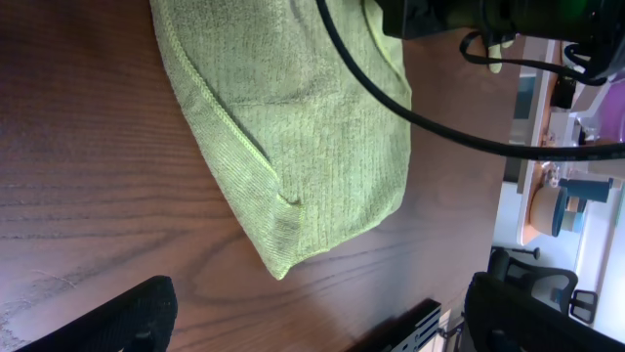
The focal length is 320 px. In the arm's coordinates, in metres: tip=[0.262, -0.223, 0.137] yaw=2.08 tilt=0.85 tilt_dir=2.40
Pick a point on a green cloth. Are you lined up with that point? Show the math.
Green cloth: pixel (305, 145)
Spot straight below the gripper: (137, 195)
Gap right in the picture ≈ 0.141 m
Gap up in the picture ≈ 0.020 m
Picture right, in the arm's axes = (cos(yaw), sin(yaw)) = (cos(2.08), sin(2.08)) = (-0.487, 0.873)
Picture up, in the arm's axes = (-sin(yaw), cos(yaw)) = (-0.873, -0.487)
Move = gap right * picture right + gap up * picture up = 0.141 * (-0.487, 0.873) + 0.020 * (-0.873, -0.487) = (-0.086, 0.113) m
New position = tip + move = (0.262, -0.223) + (-0.086, 0.113) = (0.176, -0.110) m
Distance to move = sqrt((-0.086)^2 + 0.113^2) = 0.142 m
Lined up (within 0.02 m)? 0.142 >= 0.02, so no
